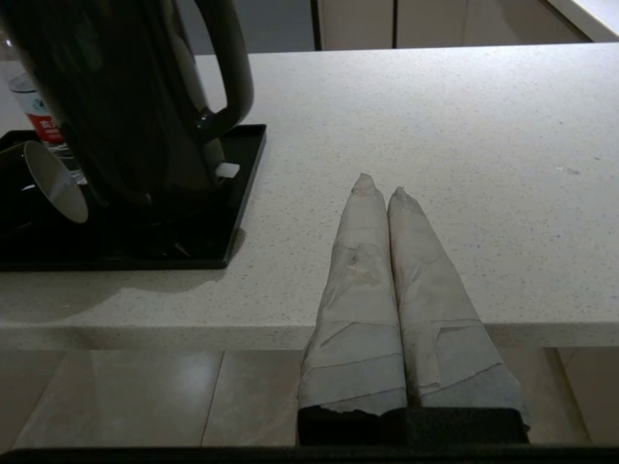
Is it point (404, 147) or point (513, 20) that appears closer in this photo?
point (404, 147)

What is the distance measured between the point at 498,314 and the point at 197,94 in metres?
0.321

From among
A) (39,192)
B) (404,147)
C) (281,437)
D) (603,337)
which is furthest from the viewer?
(281,437)

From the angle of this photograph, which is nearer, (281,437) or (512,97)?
(512,97)

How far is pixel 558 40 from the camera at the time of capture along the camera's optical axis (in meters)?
0.981

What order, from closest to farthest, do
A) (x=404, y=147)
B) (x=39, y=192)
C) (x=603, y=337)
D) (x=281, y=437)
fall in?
(x=603, y=337)
(x=39, y=192)
(x=404, y=147)
(x=281, y=437)

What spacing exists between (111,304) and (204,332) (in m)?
0.091

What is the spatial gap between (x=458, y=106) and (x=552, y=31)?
0.704 m

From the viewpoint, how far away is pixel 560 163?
45.1 cm

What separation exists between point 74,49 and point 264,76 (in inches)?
15.97

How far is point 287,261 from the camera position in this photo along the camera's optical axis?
39.2cm

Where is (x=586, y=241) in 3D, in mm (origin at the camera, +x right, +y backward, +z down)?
(262, -368, 9)

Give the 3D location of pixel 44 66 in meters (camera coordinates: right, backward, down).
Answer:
(-0.198, -0.331, -0.124)

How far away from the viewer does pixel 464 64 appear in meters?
0.656

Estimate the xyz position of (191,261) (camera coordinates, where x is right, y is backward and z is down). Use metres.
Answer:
(-0.107, -0.392, 0.027)

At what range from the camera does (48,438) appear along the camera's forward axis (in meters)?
1.149

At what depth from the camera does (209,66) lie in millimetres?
743

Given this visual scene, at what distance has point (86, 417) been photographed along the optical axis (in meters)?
1.173

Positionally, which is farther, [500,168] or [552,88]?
[552,88]

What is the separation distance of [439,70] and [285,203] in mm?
381

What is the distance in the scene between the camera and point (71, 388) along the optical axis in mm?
1233

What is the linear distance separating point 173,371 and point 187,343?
954 mm

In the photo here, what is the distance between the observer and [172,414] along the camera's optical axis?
1.144m
